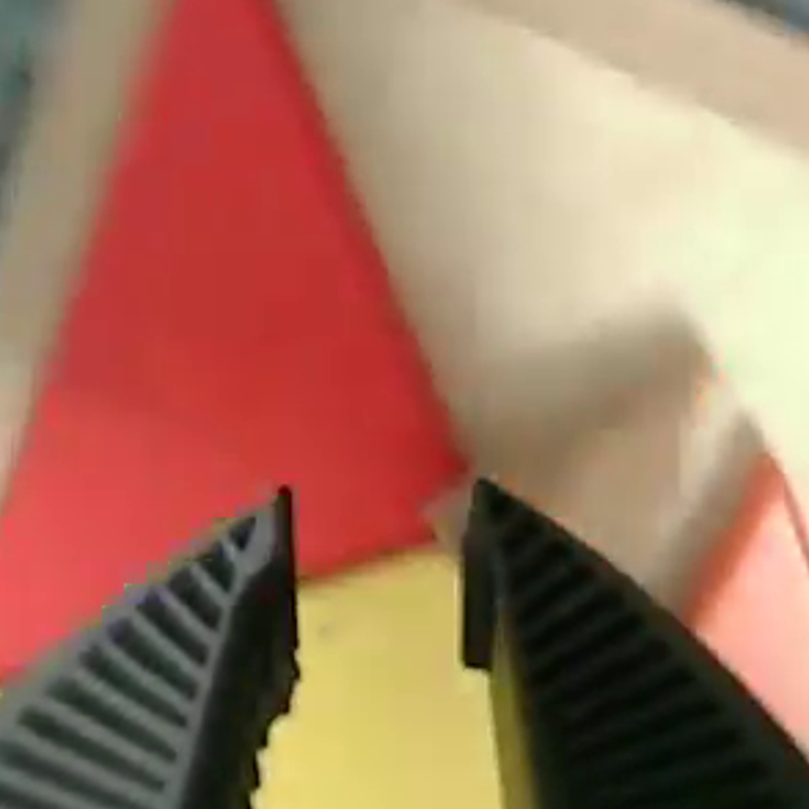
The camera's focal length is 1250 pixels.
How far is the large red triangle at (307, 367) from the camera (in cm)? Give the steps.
Real size ~ 4.1 cm
Edges: (73, 290), (447, 413)
Size in pixels = sqrt((447 - 73)**2 + (413 - 290)**2) = 394 px
Depth = focal length * real size / size in pixels = 1250 * 4.1 / 394 = 13.0 cm
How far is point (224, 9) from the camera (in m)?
0.120
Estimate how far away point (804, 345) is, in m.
0.134
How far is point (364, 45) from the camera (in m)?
0.125
